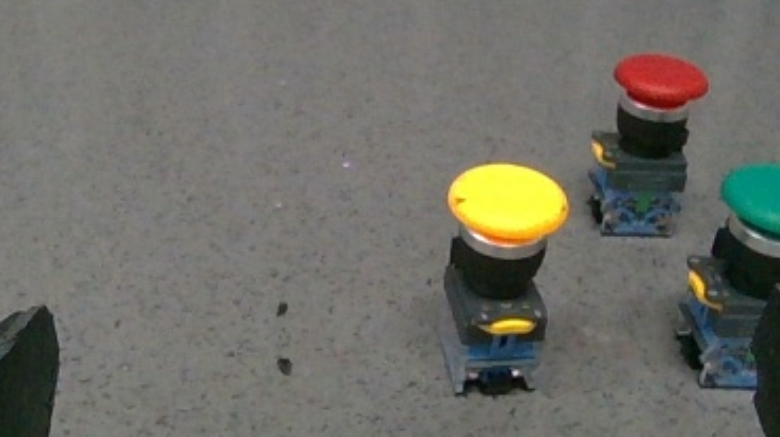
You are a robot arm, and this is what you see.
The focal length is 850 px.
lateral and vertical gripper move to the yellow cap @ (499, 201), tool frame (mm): right 51, down 80
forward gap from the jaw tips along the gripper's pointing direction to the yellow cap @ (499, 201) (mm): 149
